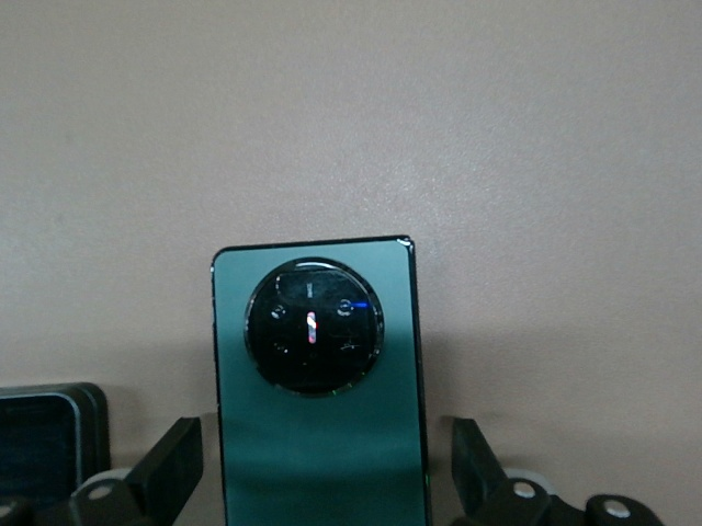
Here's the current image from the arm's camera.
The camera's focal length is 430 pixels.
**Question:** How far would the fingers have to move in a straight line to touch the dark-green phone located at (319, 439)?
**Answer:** 1.0 in

